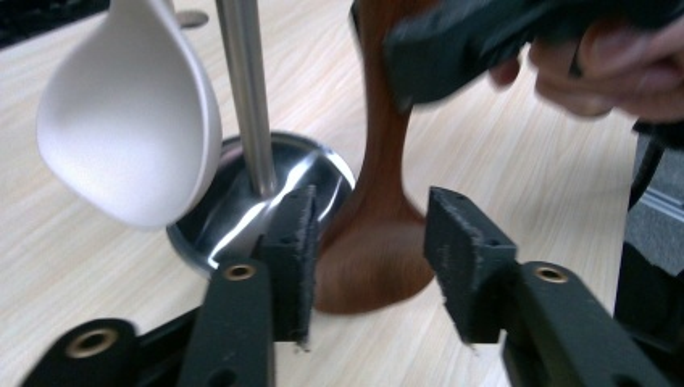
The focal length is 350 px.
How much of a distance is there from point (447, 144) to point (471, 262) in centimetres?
28.0

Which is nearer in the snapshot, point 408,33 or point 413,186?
point 408,33

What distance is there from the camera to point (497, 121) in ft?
1.203

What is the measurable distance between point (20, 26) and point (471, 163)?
82.28 inches

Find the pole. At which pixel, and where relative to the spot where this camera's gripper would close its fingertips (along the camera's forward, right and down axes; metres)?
(246, 89), offset (0.074, -0.061, -0.063)

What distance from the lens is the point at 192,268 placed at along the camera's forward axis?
0.778 ft

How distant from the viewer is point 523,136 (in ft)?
1.171

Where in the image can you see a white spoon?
(133, 113)

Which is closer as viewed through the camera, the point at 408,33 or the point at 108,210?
the point at 408,33

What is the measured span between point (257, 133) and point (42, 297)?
0.555ft

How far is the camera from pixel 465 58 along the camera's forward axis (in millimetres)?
97

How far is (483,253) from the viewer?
0.073m

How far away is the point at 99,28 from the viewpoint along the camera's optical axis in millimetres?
128

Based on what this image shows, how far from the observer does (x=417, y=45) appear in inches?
3.63

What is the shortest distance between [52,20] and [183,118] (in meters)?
2.084

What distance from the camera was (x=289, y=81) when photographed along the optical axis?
0.377m

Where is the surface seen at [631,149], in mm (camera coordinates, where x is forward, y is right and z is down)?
(360, 300, -46)

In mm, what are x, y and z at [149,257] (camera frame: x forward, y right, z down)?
(239, -132, 44)

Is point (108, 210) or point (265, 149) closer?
point (108, 210)
